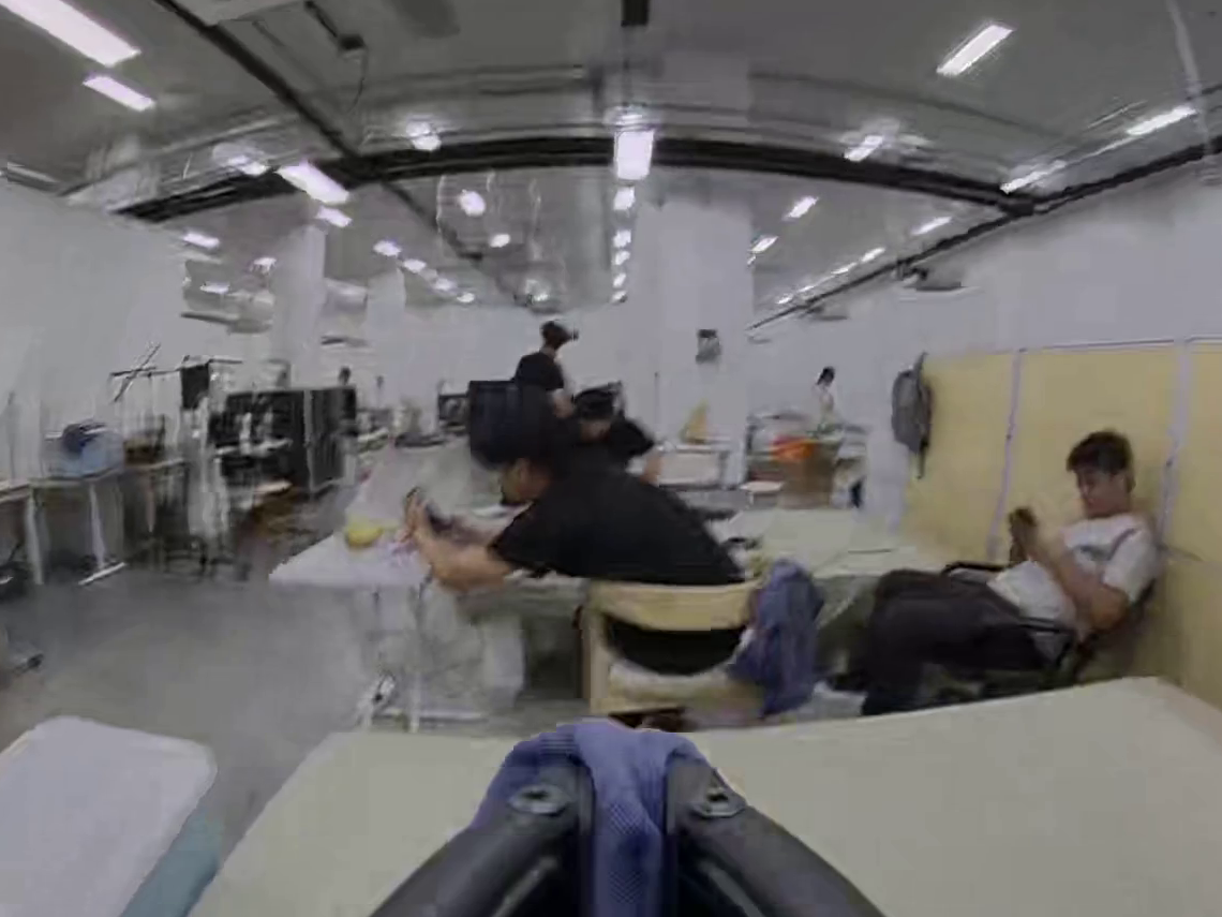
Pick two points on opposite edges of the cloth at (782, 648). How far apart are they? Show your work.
Physical size ≈ 34.4 cm
Opposite edges: (762, 704), (809, 574)
Size in the image = √((809 − 762)² + (704 − 574)²) = 138 px
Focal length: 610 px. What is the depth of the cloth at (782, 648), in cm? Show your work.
Distance = focal length × physical size / size in the image = 610 × 34.4 / 138 = 152.1 cm
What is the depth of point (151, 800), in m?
0.562
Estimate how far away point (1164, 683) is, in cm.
113.9
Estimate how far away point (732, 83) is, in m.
6.018
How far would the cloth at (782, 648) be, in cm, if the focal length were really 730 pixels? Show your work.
Distance = focal length × physical size / size in the image = 730 × 34.4 / 138 = 182.0 cm
